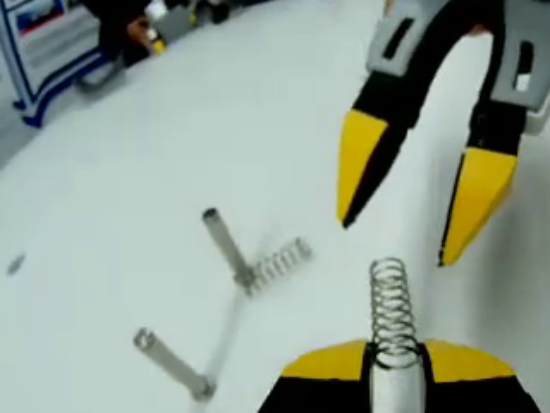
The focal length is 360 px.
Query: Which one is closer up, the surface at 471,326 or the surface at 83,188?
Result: The surface at 471,326, by the look of it.
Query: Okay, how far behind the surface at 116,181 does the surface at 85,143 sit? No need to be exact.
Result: Something like 0.19 meters.
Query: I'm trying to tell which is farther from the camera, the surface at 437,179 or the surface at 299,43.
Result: It's the surface at 299,43.
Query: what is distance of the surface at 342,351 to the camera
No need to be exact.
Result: Looks like 0.10 meters.
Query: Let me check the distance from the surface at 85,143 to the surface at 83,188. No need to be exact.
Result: Somewhere around 0.21 meters.
